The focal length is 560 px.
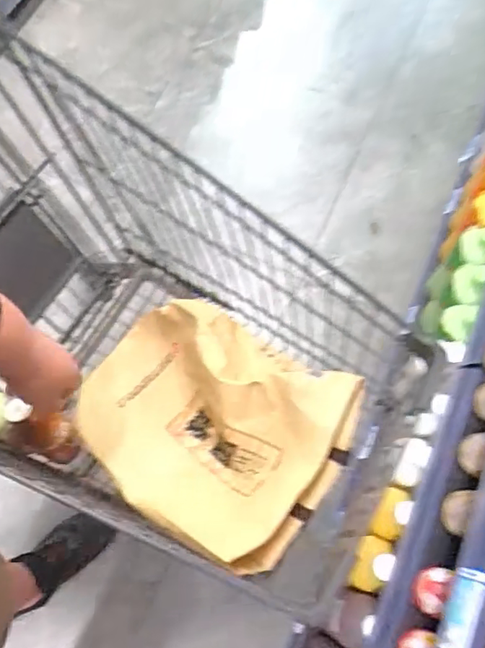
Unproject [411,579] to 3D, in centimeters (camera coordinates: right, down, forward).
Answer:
(24.3, 36.7, 78.6)

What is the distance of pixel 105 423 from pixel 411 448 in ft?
1.724

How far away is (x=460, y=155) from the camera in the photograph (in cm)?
150.3

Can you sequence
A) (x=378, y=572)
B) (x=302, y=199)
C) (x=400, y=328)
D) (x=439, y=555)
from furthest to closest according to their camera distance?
1. (x=302, y=199)
2. (x=378, y=572)
3. (x=439, y=555)
4. (x=400, y=328)

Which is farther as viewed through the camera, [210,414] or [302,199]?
[302,199]

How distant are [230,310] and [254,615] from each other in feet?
2.214

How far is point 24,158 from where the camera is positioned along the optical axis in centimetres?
78.7

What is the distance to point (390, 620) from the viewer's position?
79.4 cm

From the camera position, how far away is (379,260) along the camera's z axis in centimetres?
152.7

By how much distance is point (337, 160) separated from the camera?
1.558 metres

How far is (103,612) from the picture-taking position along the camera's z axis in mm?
1141

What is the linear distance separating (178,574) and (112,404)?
50.4cm

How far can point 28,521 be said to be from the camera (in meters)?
1.123

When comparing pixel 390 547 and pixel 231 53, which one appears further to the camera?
pixel 231 53

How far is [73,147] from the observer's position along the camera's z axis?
0.820 metres

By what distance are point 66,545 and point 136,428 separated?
414mm

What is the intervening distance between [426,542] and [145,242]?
63.0 centimetres

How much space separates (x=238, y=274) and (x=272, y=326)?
0.110 m

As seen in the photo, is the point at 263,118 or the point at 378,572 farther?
the point at 263,118

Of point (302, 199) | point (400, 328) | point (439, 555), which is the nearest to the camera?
point (400, 328)

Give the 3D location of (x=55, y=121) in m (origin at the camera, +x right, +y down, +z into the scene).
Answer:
(-0.260, -0.280, 0.800)

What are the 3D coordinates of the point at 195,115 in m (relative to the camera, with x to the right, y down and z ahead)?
(-0.130, -0.575, 1.583)

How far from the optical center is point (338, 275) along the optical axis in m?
0.662
